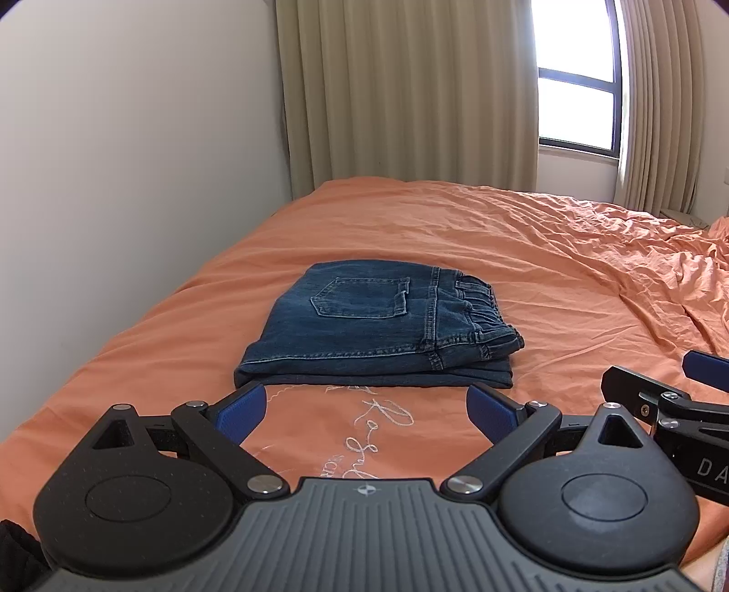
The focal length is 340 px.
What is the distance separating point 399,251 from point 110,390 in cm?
59.0

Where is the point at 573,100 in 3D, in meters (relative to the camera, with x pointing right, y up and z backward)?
(1.209, 1.204, -1.425)

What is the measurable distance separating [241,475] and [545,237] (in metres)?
0.867

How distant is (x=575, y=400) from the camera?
13.29 inches

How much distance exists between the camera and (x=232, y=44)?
1.172 metres

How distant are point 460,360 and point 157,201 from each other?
1.143 metres

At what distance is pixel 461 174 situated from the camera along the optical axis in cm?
169.6

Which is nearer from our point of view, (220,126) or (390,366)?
(390,366)

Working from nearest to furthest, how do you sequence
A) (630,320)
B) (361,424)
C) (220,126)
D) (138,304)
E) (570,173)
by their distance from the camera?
1. (361,424)
2. (630,320)
3. (138,304)
4. (220,126)
5. (570,173)

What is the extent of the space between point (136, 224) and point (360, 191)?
0.788 meters

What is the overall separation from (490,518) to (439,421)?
30.8cm

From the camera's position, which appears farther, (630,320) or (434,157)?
(434,157)

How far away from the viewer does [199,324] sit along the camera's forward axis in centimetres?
51.7

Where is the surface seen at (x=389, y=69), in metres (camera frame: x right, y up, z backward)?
(0.122, 1.273, -1.490)

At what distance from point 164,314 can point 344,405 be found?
1.355ft

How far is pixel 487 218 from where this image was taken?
856 millimetres

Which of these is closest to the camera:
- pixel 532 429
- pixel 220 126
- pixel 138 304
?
pixel 532 429

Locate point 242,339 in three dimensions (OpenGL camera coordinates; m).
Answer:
(-0.188, -0.049, -0.486)

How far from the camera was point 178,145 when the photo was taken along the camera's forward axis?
1.041m

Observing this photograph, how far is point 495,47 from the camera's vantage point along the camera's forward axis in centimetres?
126.4

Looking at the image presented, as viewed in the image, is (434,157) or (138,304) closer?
(138,304)

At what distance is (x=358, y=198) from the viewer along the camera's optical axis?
3.465 ft

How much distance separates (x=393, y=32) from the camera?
136.6 cm
